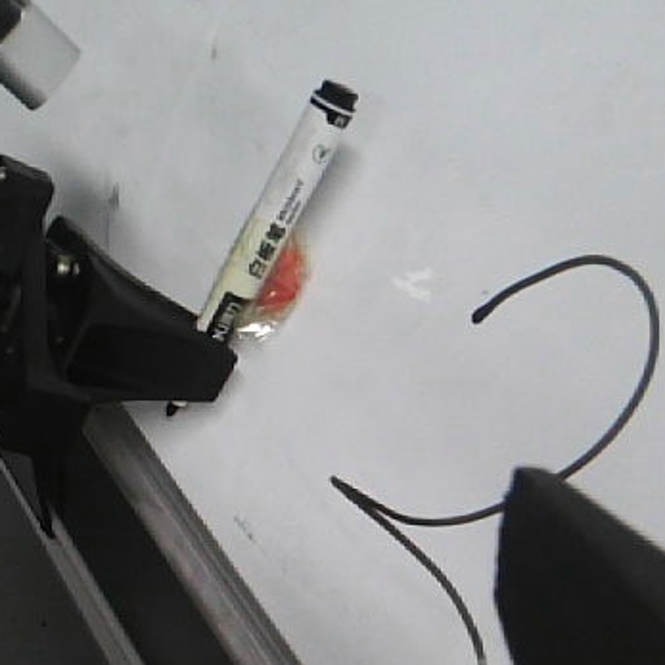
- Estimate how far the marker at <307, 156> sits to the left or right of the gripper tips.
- Right by 3.5 centimetres
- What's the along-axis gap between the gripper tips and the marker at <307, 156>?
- 21.5 centimetres
